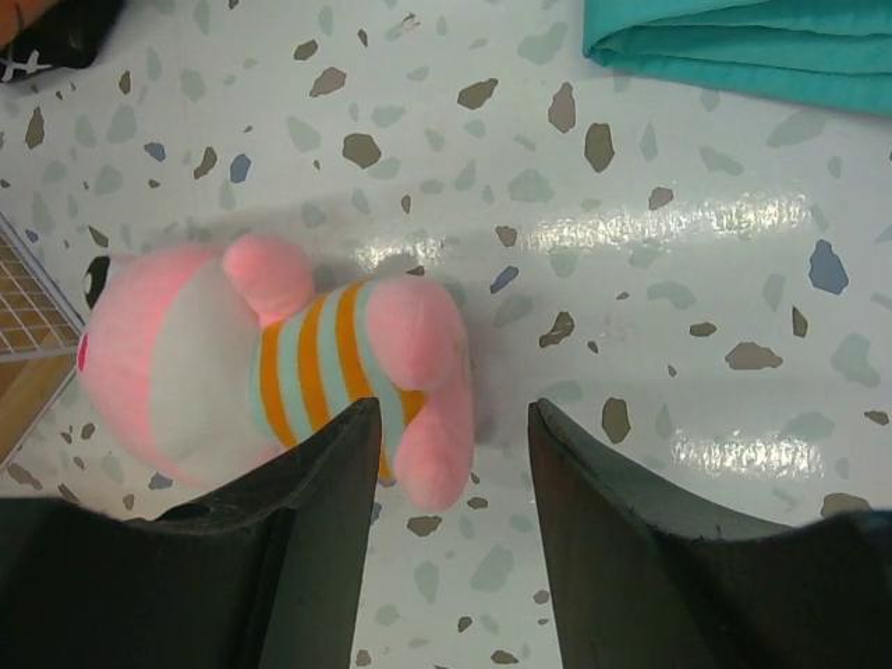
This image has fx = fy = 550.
distance from camera to the folded teal cloth @ (739, 39): 20cm
sideways offset of the folded teal cloth @ (739, 39) from fingertips: right by 11cm
fingers to the striped outfit @ (266, 365) forward along the gripper's pointing direction: 5cm
the striped outfit @ (266, 365) side-to-side offset from the gripper axis: left by 7cm
